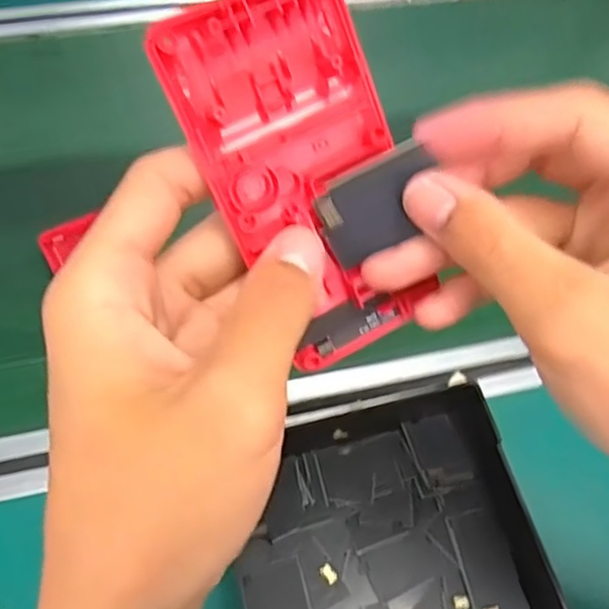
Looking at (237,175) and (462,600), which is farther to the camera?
(462,600)

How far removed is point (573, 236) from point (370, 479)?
0.22 m

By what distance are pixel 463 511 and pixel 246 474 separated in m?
0.25

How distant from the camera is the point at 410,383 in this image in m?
0.44

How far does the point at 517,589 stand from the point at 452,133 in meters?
0.28

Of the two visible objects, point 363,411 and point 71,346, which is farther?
point 363,411

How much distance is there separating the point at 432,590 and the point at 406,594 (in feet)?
0.05

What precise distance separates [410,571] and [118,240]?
0.28m

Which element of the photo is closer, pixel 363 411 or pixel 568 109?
pixel 568 109

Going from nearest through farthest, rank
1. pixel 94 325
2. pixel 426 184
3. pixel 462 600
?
pixel 94 325
pixel 426 184
pixel 462 600

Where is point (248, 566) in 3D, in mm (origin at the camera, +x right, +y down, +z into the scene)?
(-31, 147, 369)

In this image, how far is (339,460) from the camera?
40.2cm

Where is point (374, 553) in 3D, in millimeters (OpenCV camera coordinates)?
(40, 143, 374)

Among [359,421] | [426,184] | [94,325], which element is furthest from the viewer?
[359,421]

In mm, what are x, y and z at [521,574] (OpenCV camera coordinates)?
(125, 154, 372)

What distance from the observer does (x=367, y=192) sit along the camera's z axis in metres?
0.21

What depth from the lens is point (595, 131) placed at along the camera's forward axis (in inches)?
7.17

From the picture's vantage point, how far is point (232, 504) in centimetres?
16.6

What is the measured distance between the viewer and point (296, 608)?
1.188 ft

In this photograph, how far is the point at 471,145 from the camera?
0.650 feet

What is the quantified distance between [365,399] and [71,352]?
0.929ft

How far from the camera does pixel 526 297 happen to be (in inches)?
7.34

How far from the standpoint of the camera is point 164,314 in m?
0.20
